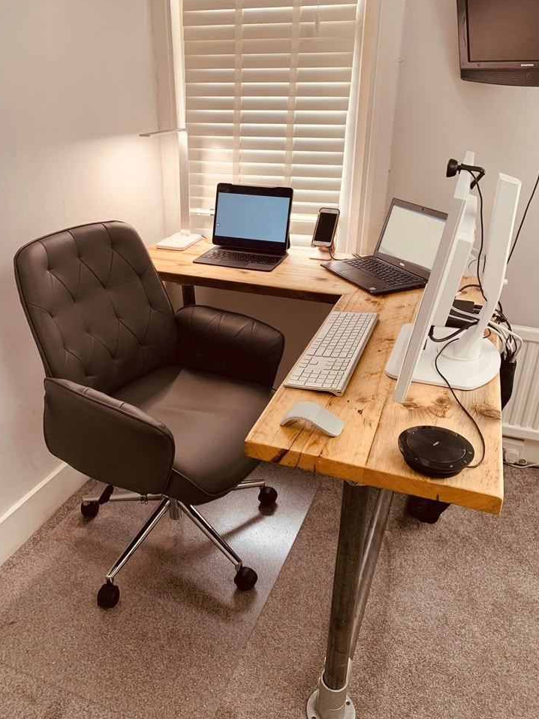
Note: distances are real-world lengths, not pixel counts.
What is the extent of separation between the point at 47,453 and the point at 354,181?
60.6 inches

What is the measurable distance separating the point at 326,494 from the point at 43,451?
3.39 ft

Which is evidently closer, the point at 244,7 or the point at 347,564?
the point at 347,564

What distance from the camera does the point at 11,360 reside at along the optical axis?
1758 millimetres

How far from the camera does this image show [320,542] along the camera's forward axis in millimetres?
1911

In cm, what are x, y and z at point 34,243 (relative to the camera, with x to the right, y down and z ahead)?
(-64, -32, 153)

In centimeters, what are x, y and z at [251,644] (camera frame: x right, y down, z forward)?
(-5, 79, 156)

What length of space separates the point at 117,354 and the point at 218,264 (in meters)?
0.56

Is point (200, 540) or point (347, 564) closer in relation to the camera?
point (347, 564)

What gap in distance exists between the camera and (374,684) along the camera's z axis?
1.46 metres

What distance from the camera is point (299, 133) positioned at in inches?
87.1

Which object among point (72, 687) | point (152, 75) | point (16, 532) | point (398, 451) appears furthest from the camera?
point (152, 75)

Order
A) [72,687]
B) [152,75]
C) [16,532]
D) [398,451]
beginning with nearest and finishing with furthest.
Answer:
[398,451] → [72,687] → [16,532] → [152,75]

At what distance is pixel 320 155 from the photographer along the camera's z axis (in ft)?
7.30

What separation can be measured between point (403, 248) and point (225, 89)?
0.97 metres

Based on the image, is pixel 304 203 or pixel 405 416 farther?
pixel 304 203

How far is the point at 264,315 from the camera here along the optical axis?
8.15 ft

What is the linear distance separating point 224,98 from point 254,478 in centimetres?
152

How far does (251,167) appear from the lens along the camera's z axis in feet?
7.65

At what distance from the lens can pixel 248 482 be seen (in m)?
2.04

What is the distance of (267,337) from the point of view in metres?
1.78

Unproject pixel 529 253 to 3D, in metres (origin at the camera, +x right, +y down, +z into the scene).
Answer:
(0.95, -0.39, 2.05)

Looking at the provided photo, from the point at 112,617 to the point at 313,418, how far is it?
100 centimetres
